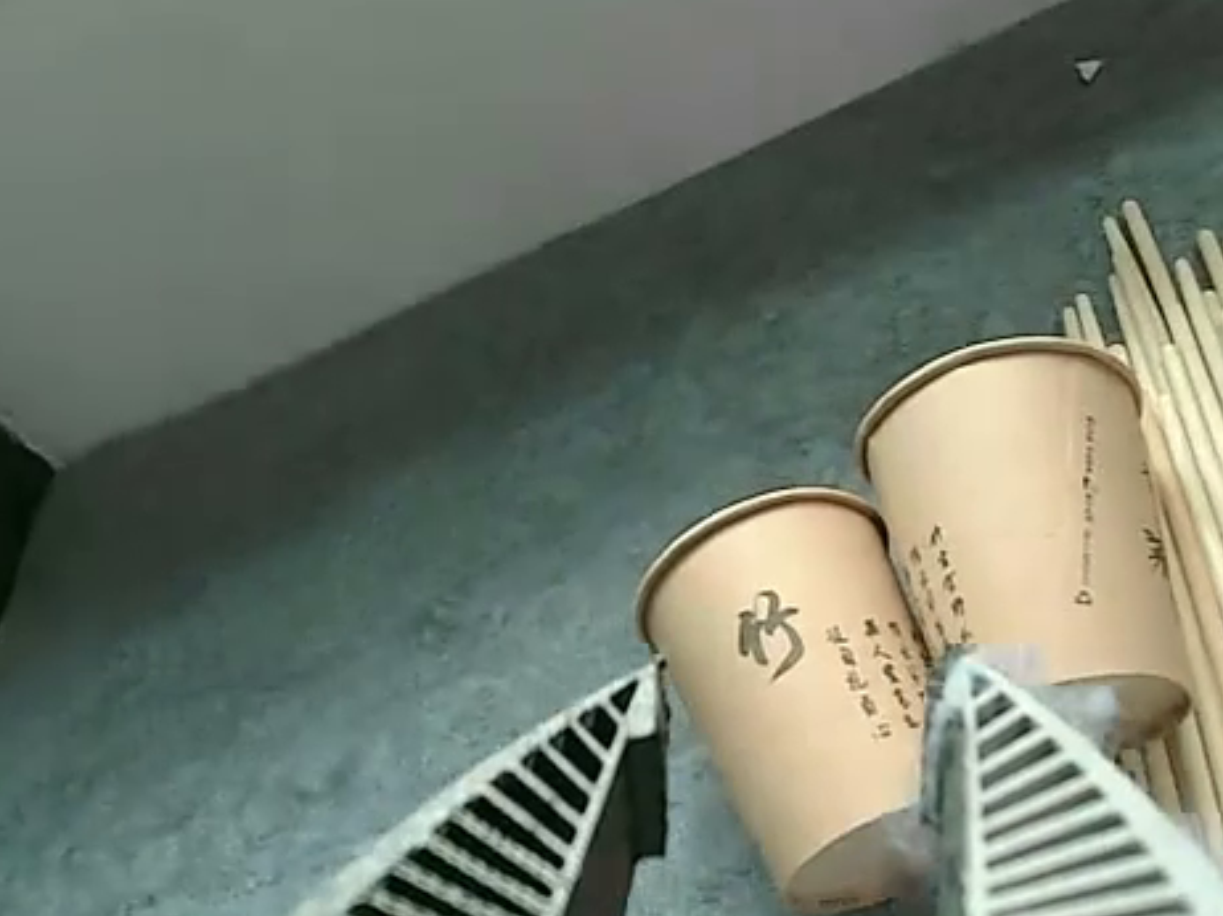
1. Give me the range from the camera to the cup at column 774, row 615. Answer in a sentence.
From the lens, the cup at column 774, row 615 is about 26.9 cm away.
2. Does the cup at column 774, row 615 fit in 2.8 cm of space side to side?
Nope.
